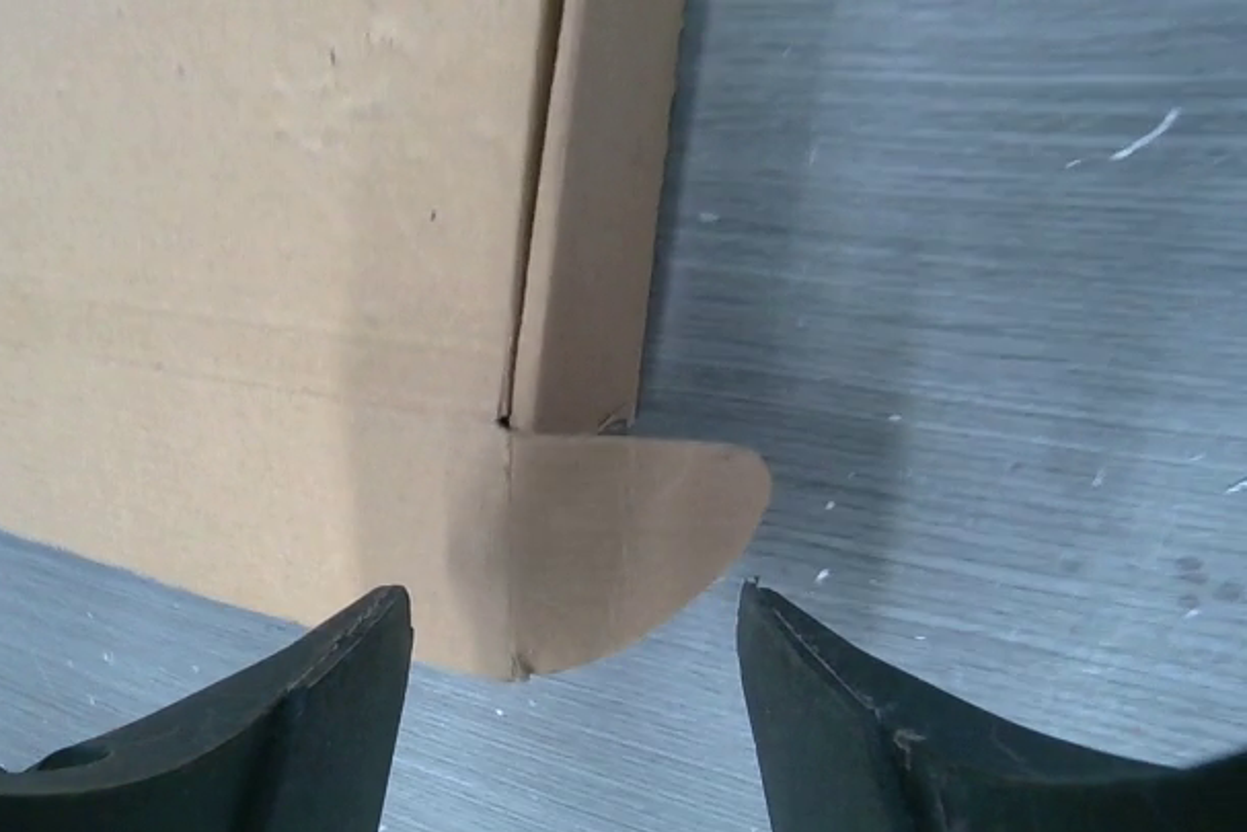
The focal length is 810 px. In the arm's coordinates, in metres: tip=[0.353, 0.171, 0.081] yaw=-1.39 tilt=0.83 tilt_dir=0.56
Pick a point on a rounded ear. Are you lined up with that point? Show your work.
Rounded ear: pixel (641, 535)
Where the gripper would land if it went straight down: (593, 584)
Gap right in the picture ≈ 0.009 m
Gap up in the picture ≈ 0.010 m
Picture right, in the arm's axes = (cos(yaw), sin(yaw)) = (cos(-1.39), sin(-1.39)) = (0.180, -0.984)
Picture up, in the arm's axes = (-sin(yaw), cos(yaw)) = (0.984, 0.180)
Move = gap right · picture right + gap up · picture up = 0.009 · (0.180, -0.984) + 0.010 · (0.984, 0.180) = (0.011, -0.007) m
Goal = tip + move = (0.353, 0.171) + (0.011, -0.007) = (0.364, 0.164) m
Length of the move = √(0.011² + (-0.007)²) = 0.013 m
Lined up (within 0.02 m)? 0.013 < 0.02, so yes
